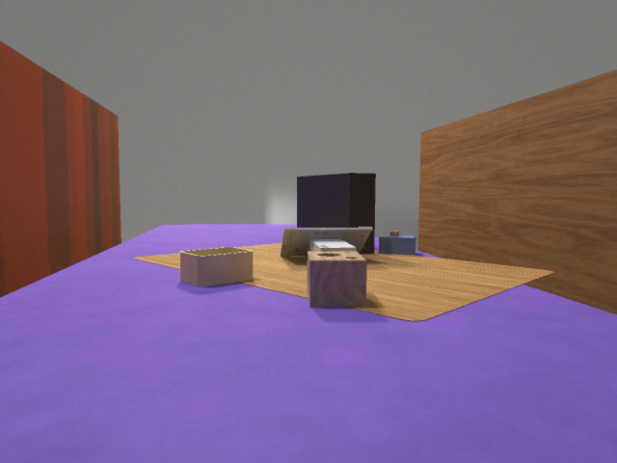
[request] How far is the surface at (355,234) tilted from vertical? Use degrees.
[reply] 60
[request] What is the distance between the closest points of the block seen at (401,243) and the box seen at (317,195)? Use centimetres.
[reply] 0.8
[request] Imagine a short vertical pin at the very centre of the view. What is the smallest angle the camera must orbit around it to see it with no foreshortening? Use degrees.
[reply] 5
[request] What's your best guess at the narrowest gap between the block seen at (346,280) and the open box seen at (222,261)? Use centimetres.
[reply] 9.5
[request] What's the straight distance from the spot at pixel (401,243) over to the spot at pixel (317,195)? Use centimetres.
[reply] 20.0
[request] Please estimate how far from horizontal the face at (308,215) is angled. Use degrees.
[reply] 90
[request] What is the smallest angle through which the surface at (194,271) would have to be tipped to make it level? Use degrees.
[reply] 90
